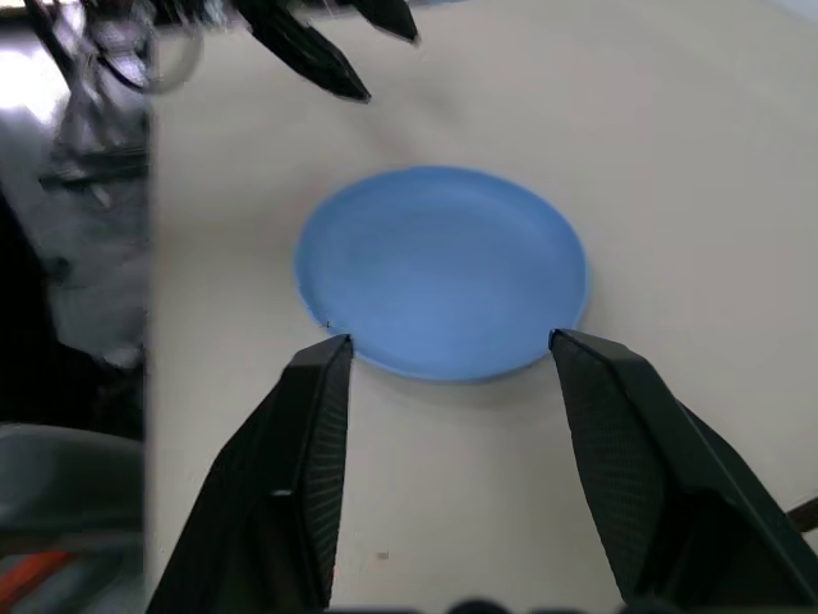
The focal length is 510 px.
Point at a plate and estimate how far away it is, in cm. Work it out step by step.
Pixel: (441, 267)
Opposite edges: (295, 273), (588, 273)
Size in the image = 588 - 295 = 293 px
Real size ≈ 18.4 cm
Distance = focal length × real size / size in the image = 510 × 18.4 / 293 = 32.0 cm
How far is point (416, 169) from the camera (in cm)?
37.9
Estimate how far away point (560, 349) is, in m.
0.101
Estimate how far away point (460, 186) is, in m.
0.378
